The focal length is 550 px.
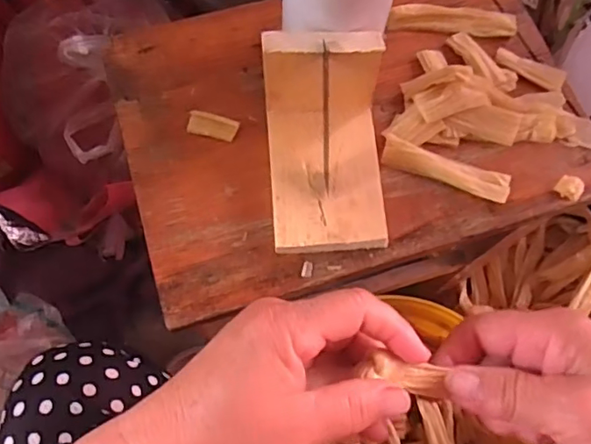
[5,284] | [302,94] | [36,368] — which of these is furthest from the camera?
[5,284]

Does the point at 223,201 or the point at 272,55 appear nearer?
the point at 272,55

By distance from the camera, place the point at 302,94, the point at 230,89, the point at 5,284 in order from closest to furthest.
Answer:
the point at 302,94, the point at 230,89, the point at 5,284

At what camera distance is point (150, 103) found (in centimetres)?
41.2

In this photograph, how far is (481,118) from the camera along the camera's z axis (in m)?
0.402

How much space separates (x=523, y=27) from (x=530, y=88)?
2.17 inches

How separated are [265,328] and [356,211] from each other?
158 mm

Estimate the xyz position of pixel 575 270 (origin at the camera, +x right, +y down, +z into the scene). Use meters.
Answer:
(0.337, 0.059, 0.657)

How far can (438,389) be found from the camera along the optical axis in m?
0.256

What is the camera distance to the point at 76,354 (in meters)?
0.341

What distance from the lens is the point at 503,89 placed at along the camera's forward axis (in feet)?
1.381

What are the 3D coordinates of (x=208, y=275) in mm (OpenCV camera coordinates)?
(-59, 36, 370)

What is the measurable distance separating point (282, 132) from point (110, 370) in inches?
7.68

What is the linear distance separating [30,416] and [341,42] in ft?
0.947

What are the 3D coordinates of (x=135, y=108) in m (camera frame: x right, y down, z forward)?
(-0.120, -0.085, 0.411)

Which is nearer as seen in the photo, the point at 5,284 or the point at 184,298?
the point at 184,298

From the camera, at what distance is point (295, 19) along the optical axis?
35.8 cm

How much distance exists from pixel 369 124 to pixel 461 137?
2.82 inches

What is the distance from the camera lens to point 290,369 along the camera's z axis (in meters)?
0.230

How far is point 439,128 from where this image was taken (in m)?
0.401

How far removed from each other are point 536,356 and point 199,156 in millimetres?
261

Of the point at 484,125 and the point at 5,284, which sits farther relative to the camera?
the point at 5,284

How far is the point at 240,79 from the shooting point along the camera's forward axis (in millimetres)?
423
